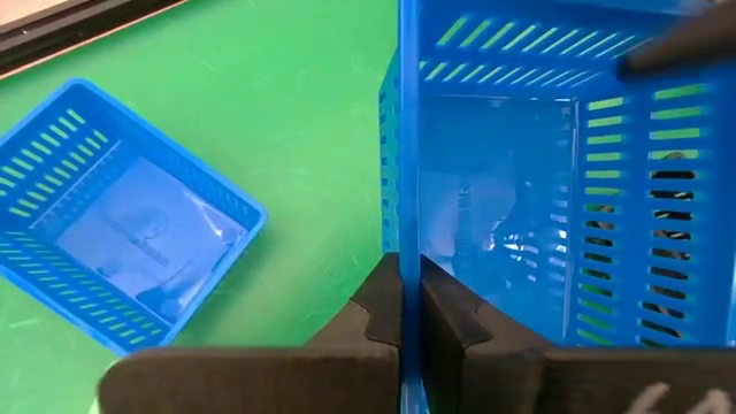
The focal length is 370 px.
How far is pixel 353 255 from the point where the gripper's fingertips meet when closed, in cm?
18.7

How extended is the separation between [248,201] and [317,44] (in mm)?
179

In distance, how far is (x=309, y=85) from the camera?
1.060 ft

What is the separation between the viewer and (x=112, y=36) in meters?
0.30

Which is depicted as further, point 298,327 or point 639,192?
point 298,327

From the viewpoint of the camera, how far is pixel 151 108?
29.3 cm

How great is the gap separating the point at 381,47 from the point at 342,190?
0.474ft

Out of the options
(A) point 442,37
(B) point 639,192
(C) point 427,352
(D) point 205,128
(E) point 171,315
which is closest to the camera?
(C) point 427,352

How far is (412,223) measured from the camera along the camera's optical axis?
0.09 m

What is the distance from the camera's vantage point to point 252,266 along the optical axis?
0.916 ft

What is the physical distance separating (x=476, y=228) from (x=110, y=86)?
29.9 centimetres

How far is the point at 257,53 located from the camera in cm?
32.1

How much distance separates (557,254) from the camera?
200 millimetres

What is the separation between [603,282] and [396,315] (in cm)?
16.6

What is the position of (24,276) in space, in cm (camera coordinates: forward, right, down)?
(20.2, -19.0, 3.6)

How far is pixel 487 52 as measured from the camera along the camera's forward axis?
150mm

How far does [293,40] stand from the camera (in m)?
0.33

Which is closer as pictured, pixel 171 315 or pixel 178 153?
pixel 178 153

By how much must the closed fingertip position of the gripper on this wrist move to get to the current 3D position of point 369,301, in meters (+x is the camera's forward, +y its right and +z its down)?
(-0.034, -0.010, -0.001)

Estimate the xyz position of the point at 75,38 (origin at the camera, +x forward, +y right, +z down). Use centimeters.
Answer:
(29.0, -23.3, -13.5)

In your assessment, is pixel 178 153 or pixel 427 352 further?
pixel 178 153

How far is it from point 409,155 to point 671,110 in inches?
5.82

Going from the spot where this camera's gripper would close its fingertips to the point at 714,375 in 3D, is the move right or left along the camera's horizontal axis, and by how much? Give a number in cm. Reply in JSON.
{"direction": "right", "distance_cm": 2.2}

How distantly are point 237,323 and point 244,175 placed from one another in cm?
11.3

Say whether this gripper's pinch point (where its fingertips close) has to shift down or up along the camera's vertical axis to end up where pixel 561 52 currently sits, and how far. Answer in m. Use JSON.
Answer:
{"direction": "up", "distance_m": 0.085}

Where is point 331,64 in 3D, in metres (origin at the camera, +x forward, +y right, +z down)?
(0.332, -0.035, -0.130)

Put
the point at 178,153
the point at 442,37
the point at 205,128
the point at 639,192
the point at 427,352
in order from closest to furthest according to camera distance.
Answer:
the point at 427,352, the point at 442,37, the point at 639,192, the point at 178,153, the point at 205,128
